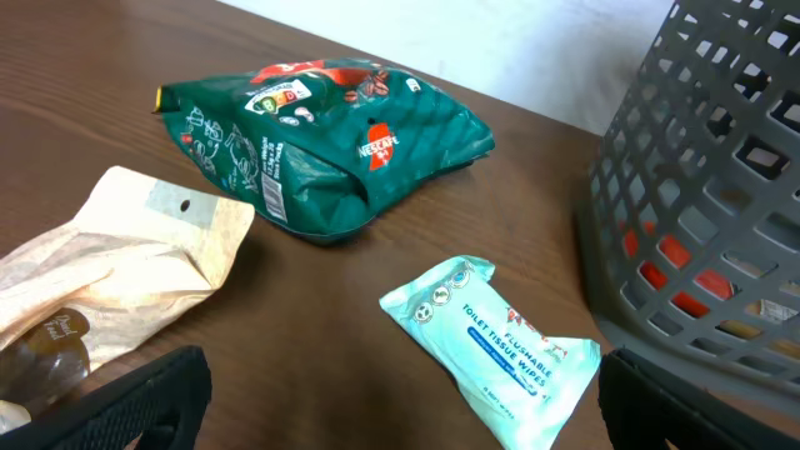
**Question:** Is the claim 'the beige pouch is not on the right side of the photo' correct?
**Answer:** yes

**Question:** Suppose a toss meant for the beige pouch hit the light blue wipes packet near (523, 373) instead. Did it go wide to the left or right of the target, as seen by the camera?
**Answer:** right

**Question:** With image rows numbered from the top starting at zero, is the row number of the light blue wipes packet near (523, 373) larger than that of the beige pouch?
**Answer:** yes

